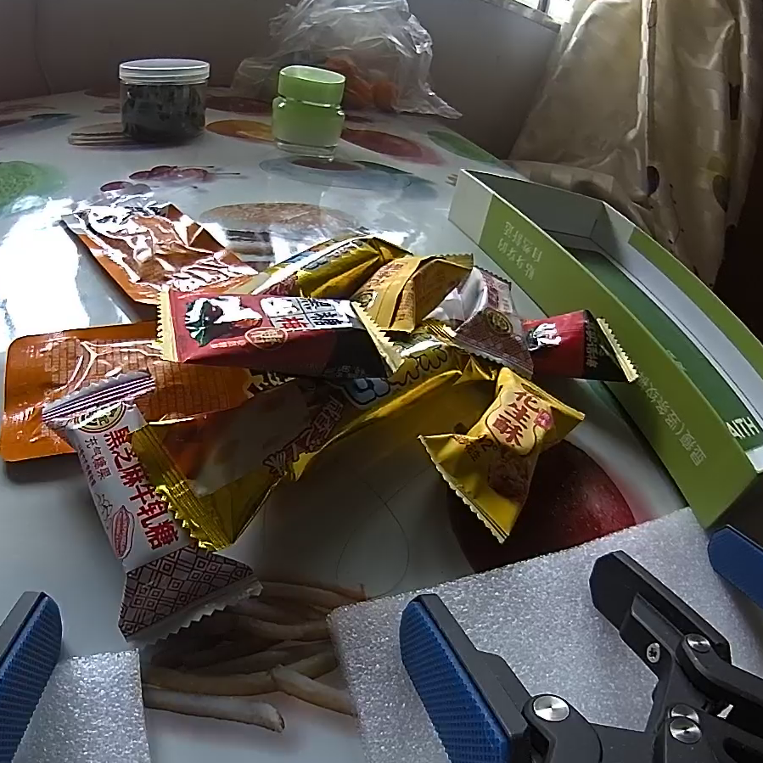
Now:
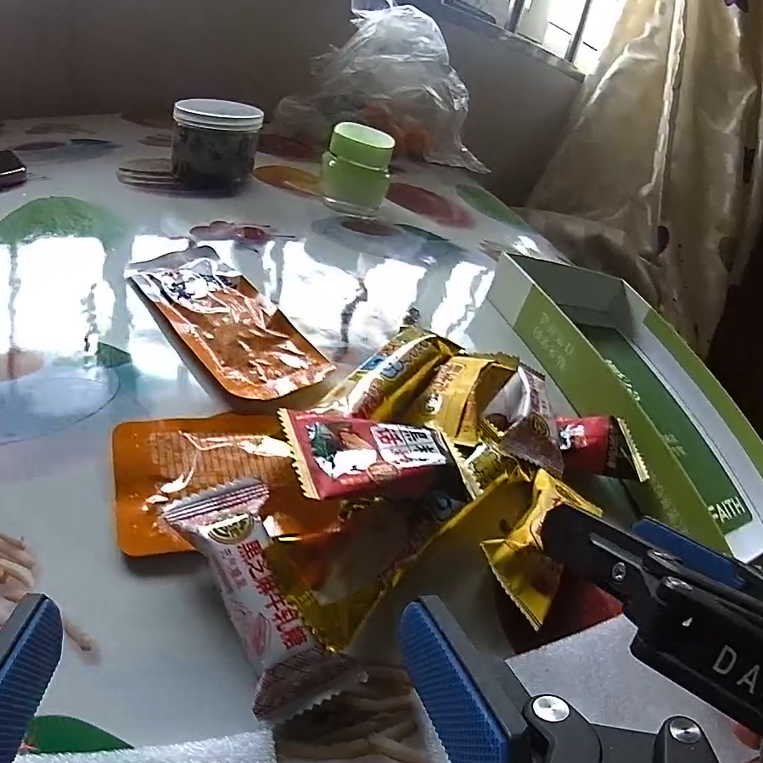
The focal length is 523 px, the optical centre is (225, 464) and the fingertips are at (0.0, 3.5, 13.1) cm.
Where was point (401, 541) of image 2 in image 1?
[301, 421]
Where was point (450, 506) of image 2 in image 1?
[372, 388]
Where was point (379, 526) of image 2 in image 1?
[273, 405]
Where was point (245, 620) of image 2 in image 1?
[108, 516]
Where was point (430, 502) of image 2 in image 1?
[343, 382]
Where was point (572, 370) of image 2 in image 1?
[542, 276]
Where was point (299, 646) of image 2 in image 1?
[168, 545]
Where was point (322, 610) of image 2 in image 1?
[199, 502]
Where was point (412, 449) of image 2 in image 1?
[309, 316]
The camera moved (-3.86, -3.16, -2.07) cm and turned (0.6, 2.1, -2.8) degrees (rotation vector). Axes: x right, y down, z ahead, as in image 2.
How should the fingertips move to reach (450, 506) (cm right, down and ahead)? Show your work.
Match in image 1: (372, 388)
Lens distortion: large, but it mostly cancels out here
Corrected for the turn = (372, 388) rotated by (-0.6, -2.1, 2.8) degrees = (355, 401)
Disparity in y = 401 - 506 = -105 px
Pixels from centre = 401 - 464 = -63 px
Depth = (focal length * move down - pixels from centre * move ahead) / disparity = (523 * (-3.16) - (-63) * (-2.07)) / (-105) = (-1652.68 - 130.41) / (-105) = -1783.09 / (-105) = 17.0 cm
Right of the camera: about 7.8 cm
Down from the camera: about 1.5 cm
Offset = (right, down, depth) - fingertips = (7.8, 1.5, 17.0) - (0.0, 3.5, 13.1) = (7.8, -2.0, 3.9) cm
Between the fingers? no
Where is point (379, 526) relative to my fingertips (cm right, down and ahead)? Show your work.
Match in image 1: (273, 405)
Lens distortion: small
Corrected for the turn = (273, 405) rotated by (-0.6, -2.1, 2.8) degrees = (256, 413)
Disparity in x = 256 - 379 = -123 px
Pixels from centre = 256 - 225 = 31 px
Depth = (focal length * move right - pixels from centre * move ahead) / disparity = (523 * (-3.86) - 31 * (-2.07)) / (-123) = (-2018.78 - (-64.17)) / (-123) = -1954.61 / (-123) = 15.9 cm
Right of the camera: about 4.9 cm
Down from the camera: about 2.0 cm
Offset = (right, down, depth) - fingertips = (4.9, 2.0, 15.9) - (0.0, 3.5, 13.1) = (4.9, -1.5, 2.8) cm
Between the fingers? no
